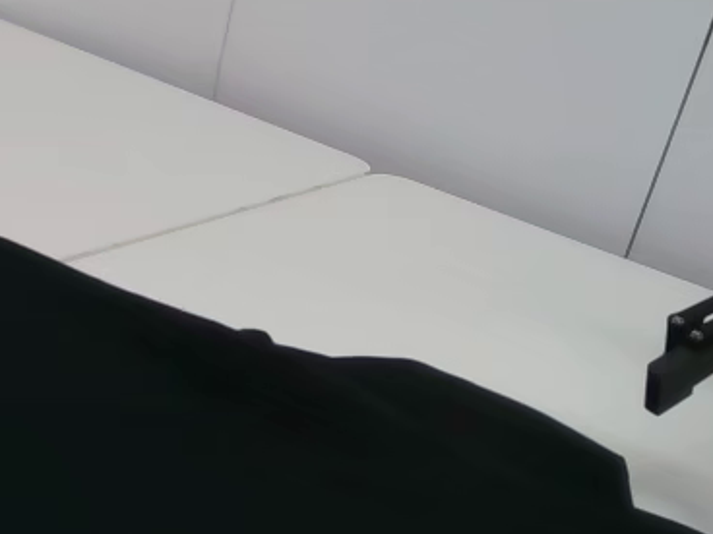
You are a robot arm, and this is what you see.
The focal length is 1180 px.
* **the spot at [624, 167] observed depth:** 83.7 cm.
* **the spot at [475, 337] observed depth:** 62.3 cm.
* **the spot at [615, 142] observed depth:** 83.6 cm.
